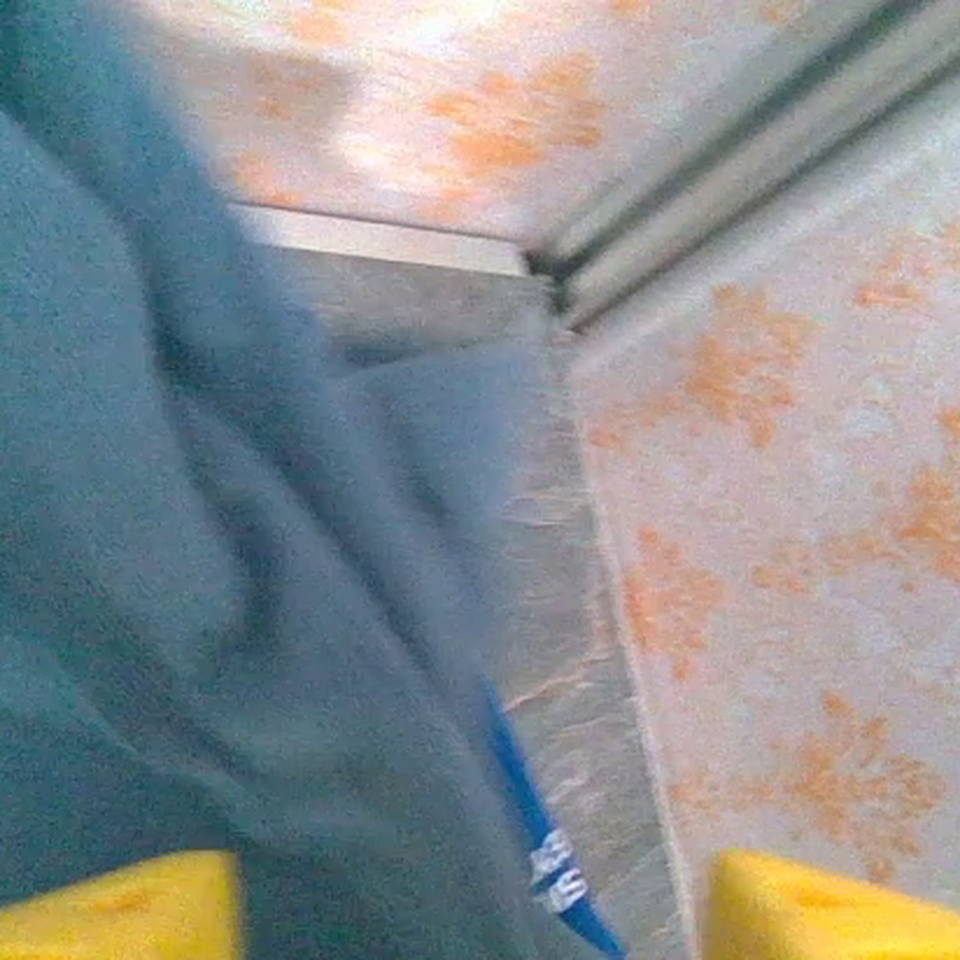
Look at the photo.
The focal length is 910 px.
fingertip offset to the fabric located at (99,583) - 53 millimetres to the left / 11 millimetres up / 46 millimetres forward.
